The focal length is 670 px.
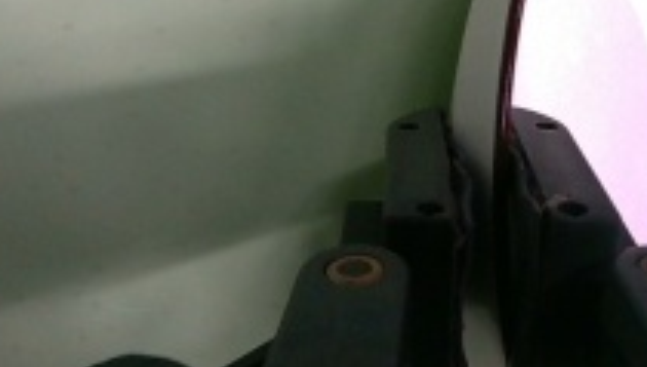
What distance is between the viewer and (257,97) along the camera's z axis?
112 millimetres

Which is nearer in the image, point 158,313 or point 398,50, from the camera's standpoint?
point 158,313

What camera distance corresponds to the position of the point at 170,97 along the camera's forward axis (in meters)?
0.103

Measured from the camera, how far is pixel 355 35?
12.3 cm

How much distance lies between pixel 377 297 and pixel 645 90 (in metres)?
0.137

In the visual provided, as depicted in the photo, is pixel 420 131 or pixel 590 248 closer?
pixel 590 248

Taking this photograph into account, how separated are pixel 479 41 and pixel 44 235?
6.7cm

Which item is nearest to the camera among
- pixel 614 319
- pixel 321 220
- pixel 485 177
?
pixel 614 319

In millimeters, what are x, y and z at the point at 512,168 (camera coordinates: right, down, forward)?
(26, -2, 88)

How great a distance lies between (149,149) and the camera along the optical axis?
10.2 centimetres

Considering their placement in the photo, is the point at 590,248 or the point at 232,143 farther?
the point at 232,143

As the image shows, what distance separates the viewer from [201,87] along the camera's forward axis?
0.106 m

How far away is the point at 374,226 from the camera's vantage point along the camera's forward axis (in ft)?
0.291

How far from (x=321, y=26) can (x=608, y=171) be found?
0.089 meters

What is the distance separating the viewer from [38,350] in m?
0.095

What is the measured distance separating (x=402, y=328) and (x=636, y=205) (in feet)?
0.443

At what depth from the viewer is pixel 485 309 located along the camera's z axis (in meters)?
0.090

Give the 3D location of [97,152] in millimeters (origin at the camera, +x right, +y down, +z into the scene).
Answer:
(-31, -4, 98)

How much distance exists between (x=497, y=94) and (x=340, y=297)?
41 mm

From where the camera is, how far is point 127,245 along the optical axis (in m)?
0.101

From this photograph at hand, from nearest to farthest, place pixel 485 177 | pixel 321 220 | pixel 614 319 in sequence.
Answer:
pixel 614 319 → pixel 485 177 → pixel 321 220

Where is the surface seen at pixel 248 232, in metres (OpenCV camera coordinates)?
(-0.012, 0.008, 0.112)

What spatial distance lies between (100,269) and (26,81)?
2.7 cm
